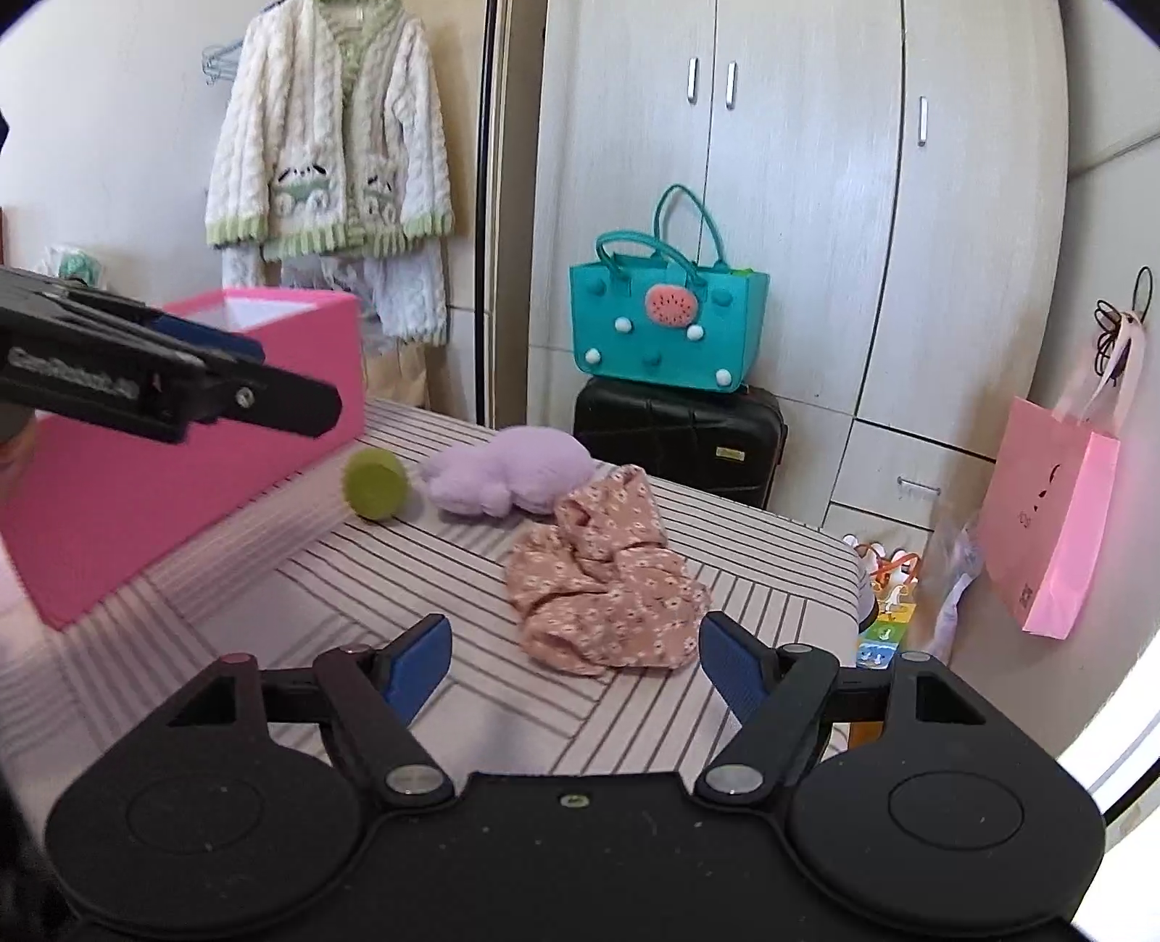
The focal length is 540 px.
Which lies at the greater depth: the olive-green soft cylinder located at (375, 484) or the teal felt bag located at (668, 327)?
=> The teal felt bag.
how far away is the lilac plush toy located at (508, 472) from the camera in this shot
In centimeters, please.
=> Roughly 30.7 centimeters.
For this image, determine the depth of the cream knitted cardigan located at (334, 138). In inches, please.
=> Roughly 33.6 inches.
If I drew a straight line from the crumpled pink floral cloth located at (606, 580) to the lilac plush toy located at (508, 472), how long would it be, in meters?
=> Roughly 0.097 meters in a straight line.
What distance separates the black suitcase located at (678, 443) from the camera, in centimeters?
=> Maybe 88.2 centimeters.
